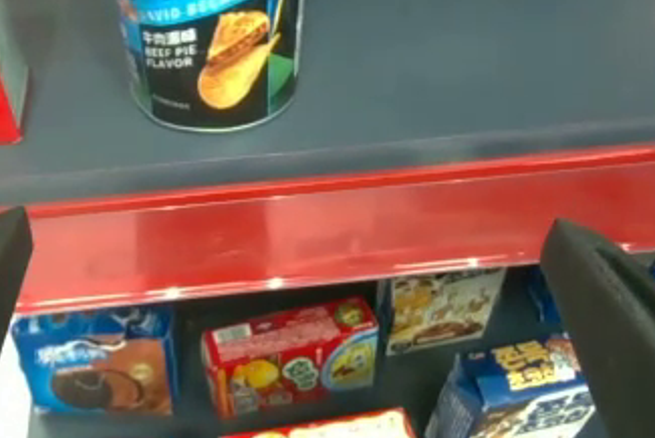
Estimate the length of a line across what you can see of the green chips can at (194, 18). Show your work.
True span ≈ 5.9 cm
Endpoints: (121, 18), (301, 18)
Apparent span = 301 - 121 = 180 px
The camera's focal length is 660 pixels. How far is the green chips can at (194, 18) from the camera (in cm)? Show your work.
Depth = focal length × true span / apparent span = 660 × 5.9 / 180 = 21.6 cm
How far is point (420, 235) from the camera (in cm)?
23.3
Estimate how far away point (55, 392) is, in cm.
56.6
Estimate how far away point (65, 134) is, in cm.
23.6
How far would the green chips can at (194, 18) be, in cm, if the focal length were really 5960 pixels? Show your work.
Depth = focal length × true span / apparent span = 5960 × 5.9 / 180 = 195.4 cm
